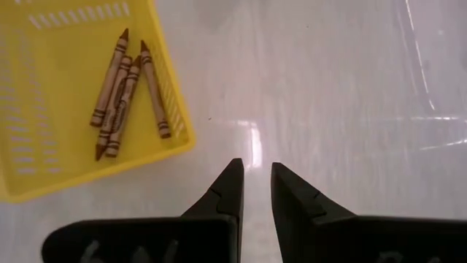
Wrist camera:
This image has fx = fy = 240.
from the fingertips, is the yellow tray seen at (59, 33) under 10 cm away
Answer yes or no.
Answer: No
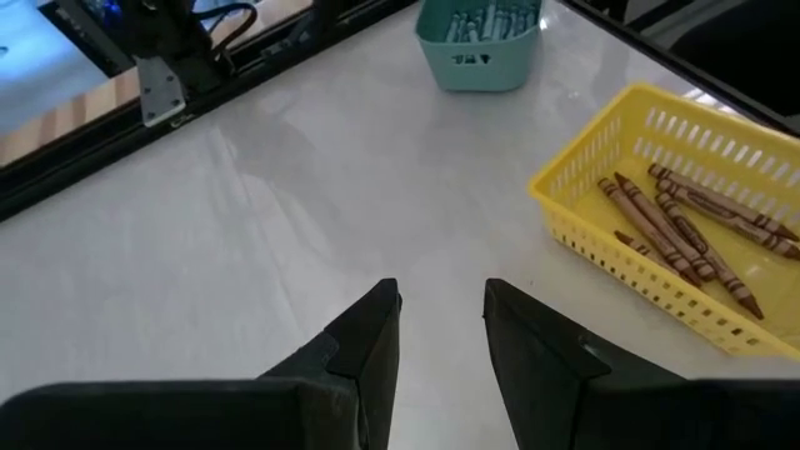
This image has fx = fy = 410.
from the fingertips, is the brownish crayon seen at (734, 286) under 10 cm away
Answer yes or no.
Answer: No
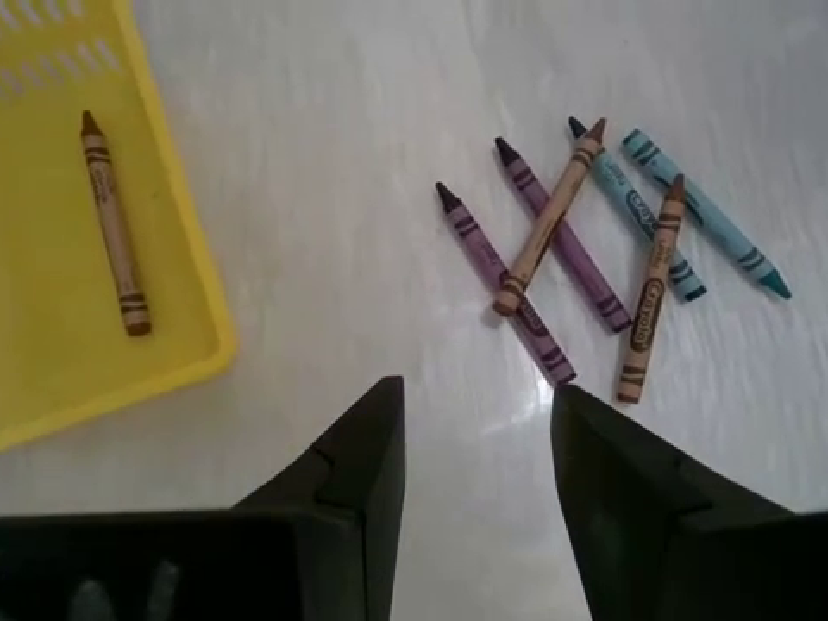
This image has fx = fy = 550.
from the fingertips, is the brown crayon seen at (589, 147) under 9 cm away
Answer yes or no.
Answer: No
